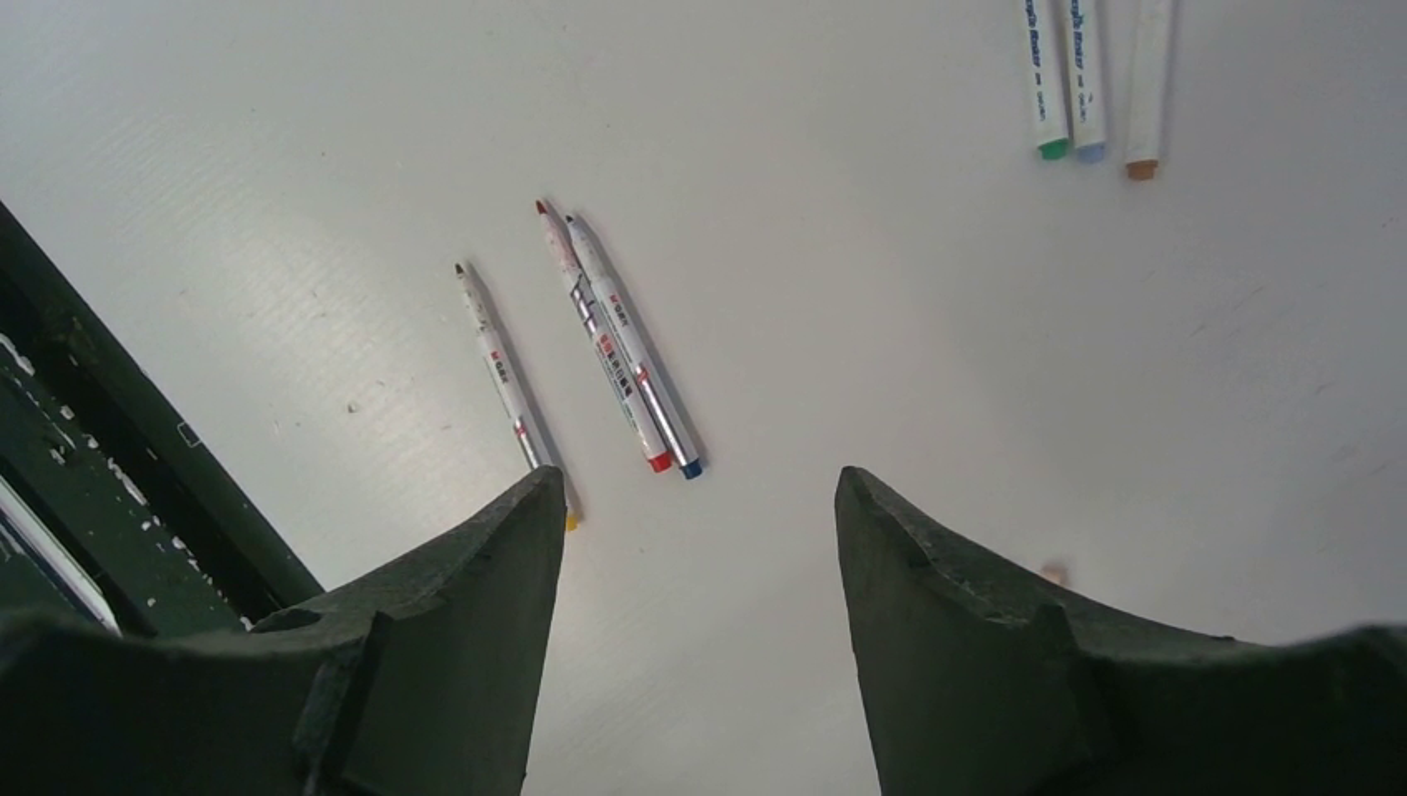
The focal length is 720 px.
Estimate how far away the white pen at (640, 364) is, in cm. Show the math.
Physical size ≈ 13.2 cm
Edge pixels: (569, 215), (695, 477)
Size in the image = √((695 − 569)² + (477 − 215)²) = 291 px
Distance = focal length × physical size / size in the image = 720 × 13.2 / 291 = 32.7 cm
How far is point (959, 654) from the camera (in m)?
0.077
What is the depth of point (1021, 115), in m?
0.318
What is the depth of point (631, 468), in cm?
33.9
